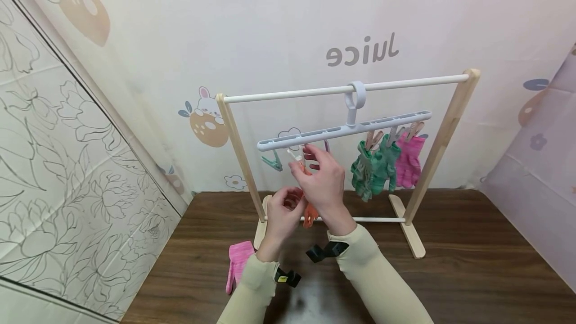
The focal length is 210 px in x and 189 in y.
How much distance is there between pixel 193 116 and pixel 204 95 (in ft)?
0.345

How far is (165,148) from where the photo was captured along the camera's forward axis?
668mm

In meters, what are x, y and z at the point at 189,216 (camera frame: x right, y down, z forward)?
(-0.325, 0.214, 0.746)

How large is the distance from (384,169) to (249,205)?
0.471 m

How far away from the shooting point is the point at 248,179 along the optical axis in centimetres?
54.4

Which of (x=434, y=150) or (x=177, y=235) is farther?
(x=177, y=235)

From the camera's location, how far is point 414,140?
1.585 ft

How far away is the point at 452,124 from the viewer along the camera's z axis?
0.380 meters

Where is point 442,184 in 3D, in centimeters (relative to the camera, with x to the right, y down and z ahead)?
(55.9, 8.4, 72.5)

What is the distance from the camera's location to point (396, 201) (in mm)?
661

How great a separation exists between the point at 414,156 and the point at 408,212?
0.610 feet

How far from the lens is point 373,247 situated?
1.108 feet

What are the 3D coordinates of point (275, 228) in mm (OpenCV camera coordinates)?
(-10, 145, 412)

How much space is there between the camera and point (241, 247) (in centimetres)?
59.8

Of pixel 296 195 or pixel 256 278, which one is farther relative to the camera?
pixel 296 195

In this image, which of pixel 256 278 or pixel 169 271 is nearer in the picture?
pixel 256 278

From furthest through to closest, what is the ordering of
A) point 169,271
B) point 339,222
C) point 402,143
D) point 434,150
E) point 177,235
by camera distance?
1. point 177,235
2. point 169,271
3. point 402,143
4. point 434,150
5. point 339,222

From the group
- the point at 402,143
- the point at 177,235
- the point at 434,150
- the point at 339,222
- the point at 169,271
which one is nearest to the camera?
the point at 339,222

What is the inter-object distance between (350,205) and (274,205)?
0.344 metres

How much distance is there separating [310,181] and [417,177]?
12.94 inches

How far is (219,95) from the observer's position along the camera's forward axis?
1.301 ft

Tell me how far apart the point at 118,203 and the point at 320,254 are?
480 mm

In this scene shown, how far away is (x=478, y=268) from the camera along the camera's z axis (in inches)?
19.39
